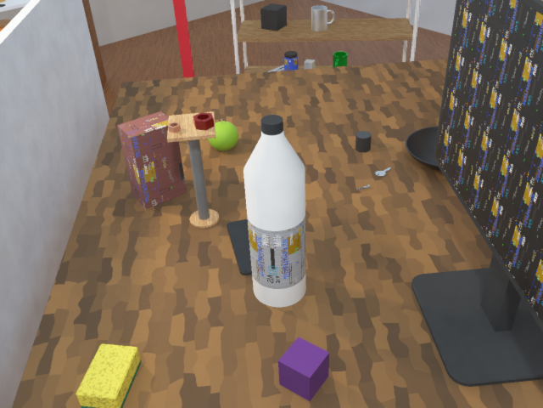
The estimated depth of the block at column 304, row 368 from the camera is 2.4 ft.
The camera depth at the point at column 176, row 66 is 11.8 ft.
Of the point at column 105, row 351 and the box at column 152, row 160, the more distant from the viewpoint is the box at column 152, row 160.
Measured from the camera, the bottle at column 276, row 217 is 2.6 ft away.
